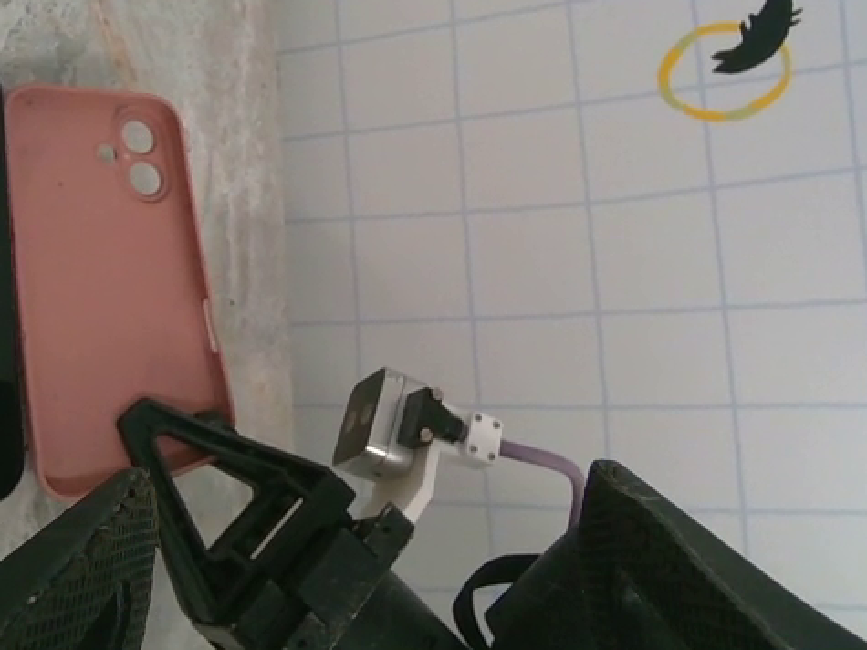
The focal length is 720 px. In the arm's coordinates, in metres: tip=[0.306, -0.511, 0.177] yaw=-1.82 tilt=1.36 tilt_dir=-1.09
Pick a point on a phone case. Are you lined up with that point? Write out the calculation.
Phone case: at (112, 276)
Where the gripper would land if it went straight down: left of the image
Error right in the image ≈ 0.137 m
Error up in the image ≈ 0.068 m
Image right, in the arm's axes = (cos(yaw), sin(yaw)) = (cos(-1.82), sin(-1.82)) = (-0.247, -0.969)
Image up, in the arm's axes = (-sin(yaw), cos(yaw)) = (0.969, -0.247)
Move = error right · image right + error up · image up = 0.137 · (-0.247, -0.969) + 0.068 · (0.969, -0.247) = (0.032, -0.150) m
Target = tip + move = (0.306, -0.511) + (0.032, -0.150) = (0.338, -0.661) m
Length of the move = √(0.032² + (-0.150)²) = 0.153 m
Lined up (within 0.02 m)? 0.153 ≥ 0.02, so no
